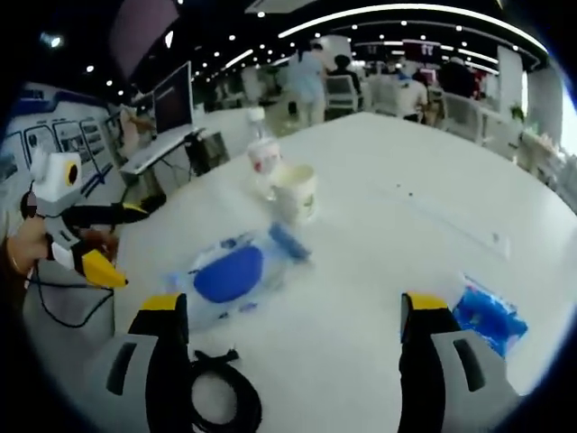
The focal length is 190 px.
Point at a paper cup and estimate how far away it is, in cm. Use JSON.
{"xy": [293, 184], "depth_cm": 27.0}
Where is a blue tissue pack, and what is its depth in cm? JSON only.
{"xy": [225, 281], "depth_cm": 23.2}
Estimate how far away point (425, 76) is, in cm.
161.1
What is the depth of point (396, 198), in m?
0.312
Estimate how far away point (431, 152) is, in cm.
43.6
